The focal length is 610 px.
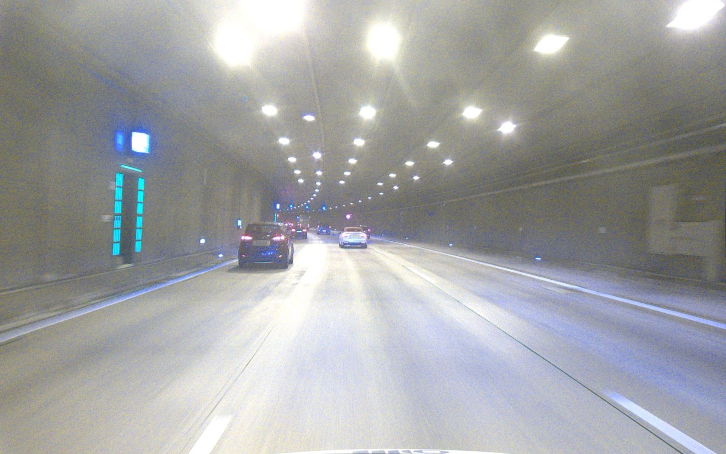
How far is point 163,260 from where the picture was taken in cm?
2094

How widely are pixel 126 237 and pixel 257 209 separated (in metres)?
30.9

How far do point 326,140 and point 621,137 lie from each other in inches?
485

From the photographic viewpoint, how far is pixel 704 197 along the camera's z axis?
55.5 ft

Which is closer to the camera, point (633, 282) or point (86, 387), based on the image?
point (86, 387)

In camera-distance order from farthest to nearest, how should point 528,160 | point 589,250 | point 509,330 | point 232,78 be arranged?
point 528,160
point 589,250
point 232,78
point 509,330

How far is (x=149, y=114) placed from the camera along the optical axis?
1873cm

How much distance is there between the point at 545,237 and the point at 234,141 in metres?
15.6

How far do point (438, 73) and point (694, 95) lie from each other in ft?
21.9

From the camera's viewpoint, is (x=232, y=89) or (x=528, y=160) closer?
(x=232, y=89)

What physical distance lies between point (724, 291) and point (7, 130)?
15607 millimetres

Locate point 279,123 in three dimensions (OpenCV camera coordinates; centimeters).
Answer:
(-342, -363, 2337)

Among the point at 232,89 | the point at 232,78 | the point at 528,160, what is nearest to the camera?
the point at 232,78

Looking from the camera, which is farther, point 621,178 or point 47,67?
point 621,178

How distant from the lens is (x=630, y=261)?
69.2ft

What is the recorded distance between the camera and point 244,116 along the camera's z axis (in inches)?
871

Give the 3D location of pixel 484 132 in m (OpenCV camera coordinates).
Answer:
(4.37, -3.26, 23.01)

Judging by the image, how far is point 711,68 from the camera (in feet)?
42.1

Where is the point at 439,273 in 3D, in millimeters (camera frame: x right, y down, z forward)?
(2324, 1586, 20222)

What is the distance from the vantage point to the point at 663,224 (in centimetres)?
1909

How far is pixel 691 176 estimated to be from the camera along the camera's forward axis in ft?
58.0

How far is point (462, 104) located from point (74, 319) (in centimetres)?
1180

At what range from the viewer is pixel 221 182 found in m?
31.0
